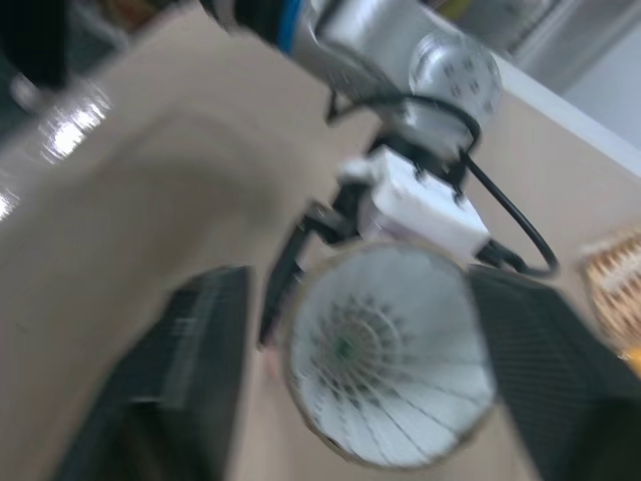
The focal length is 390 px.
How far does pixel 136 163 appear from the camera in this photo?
274 mm

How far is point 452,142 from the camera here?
216mm

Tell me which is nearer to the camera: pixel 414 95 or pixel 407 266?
pixel 407 266

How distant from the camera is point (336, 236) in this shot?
0.691 feet

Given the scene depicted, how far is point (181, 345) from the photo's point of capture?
0.203ft

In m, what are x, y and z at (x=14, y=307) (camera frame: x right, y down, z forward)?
(-0.158, 0.034, 0.199)

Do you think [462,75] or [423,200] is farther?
[462,75]

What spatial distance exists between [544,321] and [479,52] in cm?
20.1

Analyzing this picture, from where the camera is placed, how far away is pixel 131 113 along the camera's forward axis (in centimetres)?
29.6

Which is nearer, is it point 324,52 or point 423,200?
point 423,200

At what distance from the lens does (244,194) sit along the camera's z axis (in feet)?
0.97

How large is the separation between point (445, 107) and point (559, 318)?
16.7 cm

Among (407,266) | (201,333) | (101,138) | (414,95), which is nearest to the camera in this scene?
(201,333)

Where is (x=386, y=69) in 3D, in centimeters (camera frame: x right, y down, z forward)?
(3.5, -9.3, 21.3)

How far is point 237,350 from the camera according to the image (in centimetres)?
8.9

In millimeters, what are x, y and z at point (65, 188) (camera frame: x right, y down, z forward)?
(-161, -33, 244)

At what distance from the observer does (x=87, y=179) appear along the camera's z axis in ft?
0.83

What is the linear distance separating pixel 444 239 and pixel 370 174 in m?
0.05

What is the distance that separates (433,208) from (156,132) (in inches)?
9.15

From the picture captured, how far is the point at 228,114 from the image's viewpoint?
1.095 feet

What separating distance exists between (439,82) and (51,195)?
23.8cm

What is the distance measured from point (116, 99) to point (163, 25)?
115 millimetres

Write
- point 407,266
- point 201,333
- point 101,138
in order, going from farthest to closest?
point 101,138
point 407,266
point 201,333
